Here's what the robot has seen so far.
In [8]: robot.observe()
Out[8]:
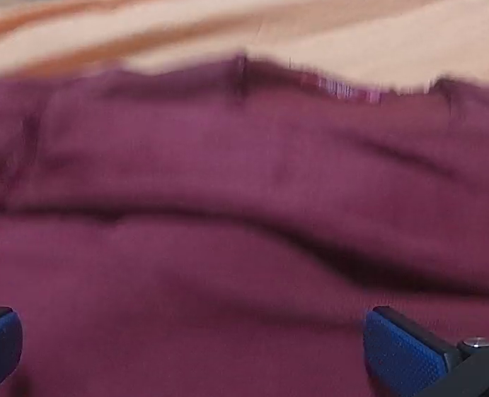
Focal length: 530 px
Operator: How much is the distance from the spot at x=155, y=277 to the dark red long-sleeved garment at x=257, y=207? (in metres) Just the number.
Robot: 0.052
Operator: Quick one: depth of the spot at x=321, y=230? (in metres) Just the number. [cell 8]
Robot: 0.197
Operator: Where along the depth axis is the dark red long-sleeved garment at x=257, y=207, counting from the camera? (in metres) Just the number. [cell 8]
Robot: 0.206
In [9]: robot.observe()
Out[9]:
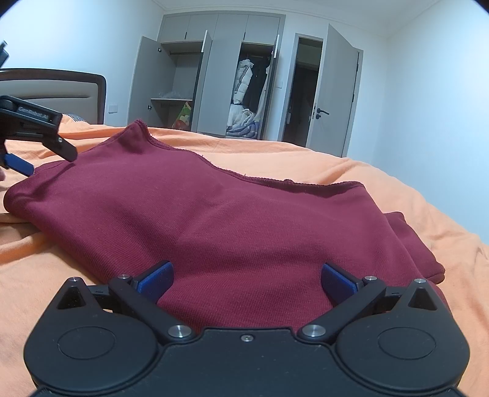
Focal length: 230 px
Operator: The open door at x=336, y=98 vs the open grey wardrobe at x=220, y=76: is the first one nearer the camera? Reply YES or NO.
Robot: YES
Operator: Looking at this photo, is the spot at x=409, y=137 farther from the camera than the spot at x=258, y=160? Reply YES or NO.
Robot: YES
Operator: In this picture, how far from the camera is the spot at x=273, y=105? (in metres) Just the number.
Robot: 2.551
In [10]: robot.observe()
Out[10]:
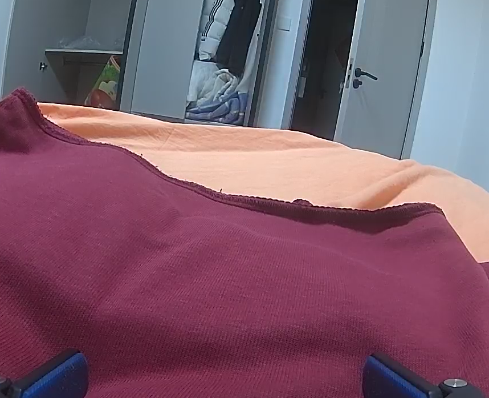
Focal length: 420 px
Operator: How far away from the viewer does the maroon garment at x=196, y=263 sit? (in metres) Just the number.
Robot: 0.145
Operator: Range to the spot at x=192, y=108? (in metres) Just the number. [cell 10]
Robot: 2.841
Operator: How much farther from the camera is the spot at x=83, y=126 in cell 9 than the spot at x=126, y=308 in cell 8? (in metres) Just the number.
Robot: 0.505
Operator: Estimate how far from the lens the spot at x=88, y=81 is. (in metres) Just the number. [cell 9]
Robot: 1.497
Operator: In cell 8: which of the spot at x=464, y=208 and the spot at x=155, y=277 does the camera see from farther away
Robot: spot at x=464, y=208
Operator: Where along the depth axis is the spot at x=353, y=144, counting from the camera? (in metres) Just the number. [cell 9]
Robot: 2.500
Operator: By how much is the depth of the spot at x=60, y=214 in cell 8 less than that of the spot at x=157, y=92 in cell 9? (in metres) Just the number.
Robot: 2.605
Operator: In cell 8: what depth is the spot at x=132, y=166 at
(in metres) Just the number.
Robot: 0.237
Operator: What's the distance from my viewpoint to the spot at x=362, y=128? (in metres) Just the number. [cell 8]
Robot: 0.269
